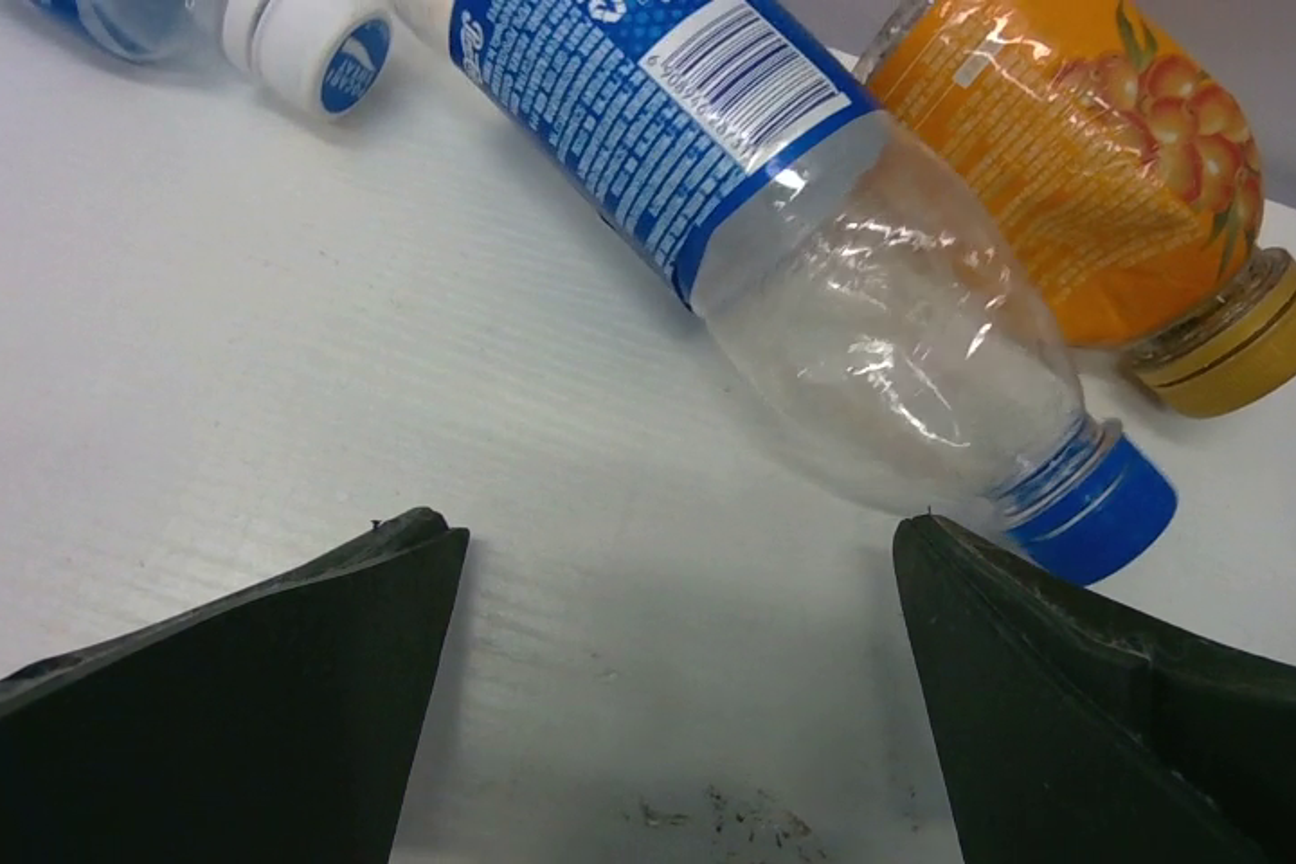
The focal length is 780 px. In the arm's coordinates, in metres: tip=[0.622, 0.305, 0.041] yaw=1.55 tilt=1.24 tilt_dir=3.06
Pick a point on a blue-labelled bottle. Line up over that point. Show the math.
Blue-labelled bottle: pixel (810, 225)
Where the gripper would land: (660, 549)
Gap right in the image ~ 0.019 m
Gap up in the image ~ 0.046 m
Image right, in the arm's axes = (cos(yaw), sin(yaw)) = (cos(1.55), sin(1.55)) = (0.021, 1.000)
Image up, in the arm's axes = (-sin(yaw), cos(yaw)) = (-1.000, 0.021)
Move = gap right * image right + gap up * image up = 0.019 * (0.021, 1.000) + 0.046 * (-1.000, 0.021) = (-0.046, 0.020) m
Target = tip + move = (0.622, 0.305) + (-0.046, 0.020) = (0.576, 0.325) m
Length of the move = sqrt((-0.046)**2 + 0.020**2) = 0.050 m
Lined up before moving (within 0.02 m)? 0.050 >= 0.02, so no
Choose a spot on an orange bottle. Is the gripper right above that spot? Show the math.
Orange bottle: pixel (1091, 134)
Where the gripper would land: (660, 549)
Gap right in the image ~ 0.078 m
Gap up in the image ~ 0.074 m
Image right, in the arm's axes = (cos(yaw), sin(yaw)) = (cos(1.55), sin(1.55)) = (0.021, 1.000)
Image up, in the arm's axes = (-sin(yaw), cos(yaw)) = (-1.000, 0.021)
Move = gap right * image right + gap up * image up = 0.078 * (0.021, 1.000) + 0.074 * (-1.000, 0.021) = (-0.072, 0.080) m
Target = tip + move = (0.622, 0.305) + (-0.072, 0.080) = (0.550, 0.385) m
Length of the move = sqrt((-0.072)**2 + 0.080**2) = 0.108 m
Lined up (within 0.02 m)? 0.108 >= 0.02, so no
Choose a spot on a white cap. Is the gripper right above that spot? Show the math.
White cap: pixel (306, 45)
Where the gripper would land: (660, 549)
Gap right in the image ~ -0.082 m
Gap up in the image ~ 0.103 m
Image right, in the arm's axes = (cos(yaw), sin(yaw)) = (cos(1.55), sin(1.55)) = (0.021, 1.000)
Image up, in the arm's axes = (-sin(yaw), cos(yaw)) = (-1.000, 0.021)
Move = gap right * image right + gap up * image up = -0.082 * (0.021, 1.000) + 0.103 * (-1.000, 0.021) = (-0.105, -0.080) m
Target = tip + move = (0.622, 0.305) + (-0.105, -0.080) = (0.517, 0.225) m
Length of the move = sqrt((-0.105)**2 + (-0.080)**2) = 0.132 m
Lined up (within 0.02 m)? 0.132 >= 0.02, so no
